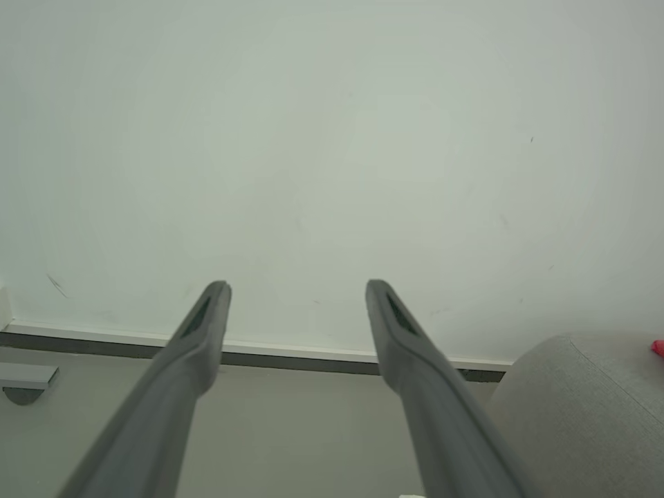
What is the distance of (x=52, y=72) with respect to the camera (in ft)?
1.58

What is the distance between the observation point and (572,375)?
53.6 centimetres

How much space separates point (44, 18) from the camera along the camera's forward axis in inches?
17.87

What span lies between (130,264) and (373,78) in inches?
22.40

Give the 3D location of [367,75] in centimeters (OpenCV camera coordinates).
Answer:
(5.8, -28.8, 58.1)

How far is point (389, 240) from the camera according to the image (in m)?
0.72

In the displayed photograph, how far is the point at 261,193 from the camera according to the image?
0.63 metres

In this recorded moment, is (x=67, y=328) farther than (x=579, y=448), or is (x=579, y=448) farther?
(x=67, y=328)

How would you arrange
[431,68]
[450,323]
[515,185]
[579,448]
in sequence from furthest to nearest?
[450,323]
[515,185]
[431,68]
[579,448]

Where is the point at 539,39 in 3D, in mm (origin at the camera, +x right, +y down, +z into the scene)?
(347, -352, 609)

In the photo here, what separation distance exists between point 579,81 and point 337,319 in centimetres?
64.3

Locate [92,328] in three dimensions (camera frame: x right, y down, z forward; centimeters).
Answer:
(-52.7, 17.4, 67.4)

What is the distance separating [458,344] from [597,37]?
669 millimetres

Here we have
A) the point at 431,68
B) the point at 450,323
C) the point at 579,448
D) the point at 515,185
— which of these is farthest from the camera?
the point at 450,323

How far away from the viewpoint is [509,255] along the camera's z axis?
0.78m

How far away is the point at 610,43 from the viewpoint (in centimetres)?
63.2

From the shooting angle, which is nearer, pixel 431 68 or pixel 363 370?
pixel 431 68

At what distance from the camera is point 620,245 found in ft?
2.71

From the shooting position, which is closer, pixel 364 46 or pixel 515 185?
pixel 364 46

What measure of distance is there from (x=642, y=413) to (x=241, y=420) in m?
0.63

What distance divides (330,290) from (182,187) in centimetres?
36.9

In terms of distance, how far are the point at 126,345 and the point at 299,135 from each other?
589 millimetres

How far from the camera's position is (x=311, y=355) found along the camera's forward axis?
0.80 metres
